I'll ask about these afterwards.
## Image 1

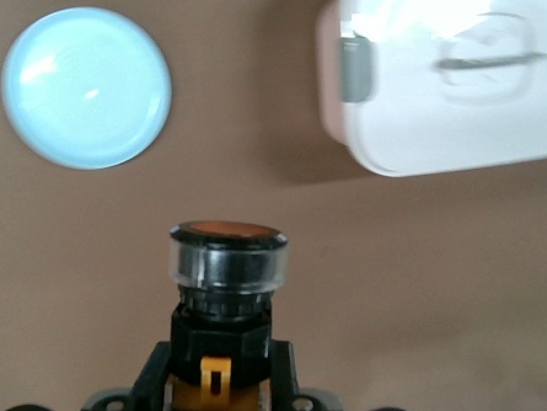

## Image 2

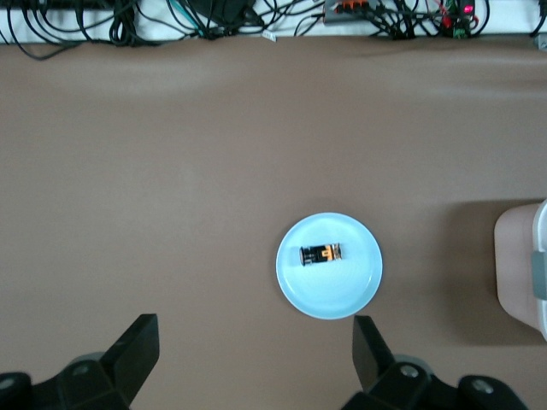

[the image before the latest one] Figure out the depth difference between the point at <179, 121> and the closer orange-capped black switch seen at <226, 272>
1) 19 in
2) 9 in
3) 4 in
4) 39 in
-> 1)
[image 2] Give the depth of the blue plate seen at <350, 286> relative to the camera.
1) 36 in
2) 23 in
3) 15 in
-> 2)
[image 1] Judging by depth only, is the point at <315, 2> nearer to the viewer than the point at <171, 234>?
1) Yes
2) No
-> 2)
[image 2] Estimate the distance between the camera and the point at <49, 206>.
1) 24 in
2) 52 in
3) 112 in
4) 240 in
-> 1)
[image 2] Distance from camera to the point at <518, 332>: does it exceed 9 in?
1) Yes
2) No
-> 1)
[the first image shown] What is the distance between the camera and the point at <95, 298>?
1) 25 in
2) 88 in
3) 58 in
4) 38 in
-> 1)
